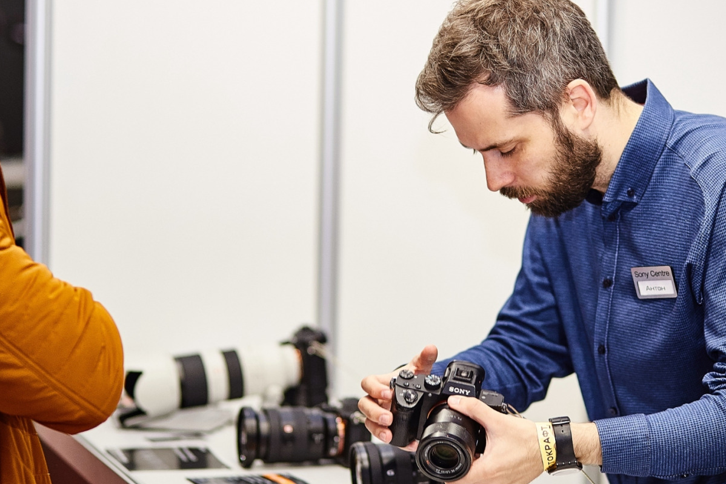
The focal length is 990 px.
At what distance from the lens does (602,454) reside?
1370 millimetres

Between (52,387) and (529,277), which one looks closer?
(52,387)

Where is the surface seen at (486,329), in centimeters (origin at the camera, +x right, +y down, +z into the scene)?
(34, 24, 270)

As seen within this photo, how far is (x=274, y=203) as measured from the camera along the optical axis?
9.48ft

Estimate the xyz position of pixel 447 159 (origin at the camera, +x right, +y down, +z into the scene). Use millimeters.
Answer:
(236, -230, 2734)

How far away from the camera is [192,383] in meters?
2.42

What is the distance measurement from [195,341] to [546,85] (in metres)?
1.59

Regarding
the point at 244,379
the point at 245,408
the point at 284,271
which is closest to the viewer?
the point at 245,408

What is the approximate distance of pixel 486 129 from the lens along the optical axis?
157cm

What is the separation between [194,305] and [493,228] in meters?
0.87

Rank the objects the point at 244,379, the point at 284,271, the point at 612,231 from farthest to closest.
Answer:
the point at 284,271 → the point at 244,379 → the point at 612,231

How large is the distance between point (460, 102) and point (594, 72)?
23cm

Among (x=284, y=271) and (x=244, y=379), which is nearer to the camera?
(x=244, y=379)

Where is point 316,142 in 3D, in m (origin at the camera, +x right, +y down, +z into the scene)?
(-0.14, -0.29, 2.92)

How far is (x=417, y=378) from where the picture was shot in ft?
4.78

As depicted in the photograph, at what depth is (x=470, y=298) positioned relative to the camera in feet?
8.95

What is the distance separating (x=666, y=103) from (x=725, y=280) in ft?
1.20

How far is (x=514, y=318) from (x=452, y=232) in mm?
939

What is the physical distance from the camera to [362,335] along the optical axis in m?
2.90

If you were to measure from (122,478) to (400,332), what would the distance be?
111cm

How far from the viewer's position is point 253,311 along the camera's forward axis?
2882 millimetres

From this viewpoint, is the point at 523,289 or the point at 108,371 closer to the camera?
the point at 108,371

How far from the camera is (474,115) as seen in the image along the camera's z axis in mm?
1570
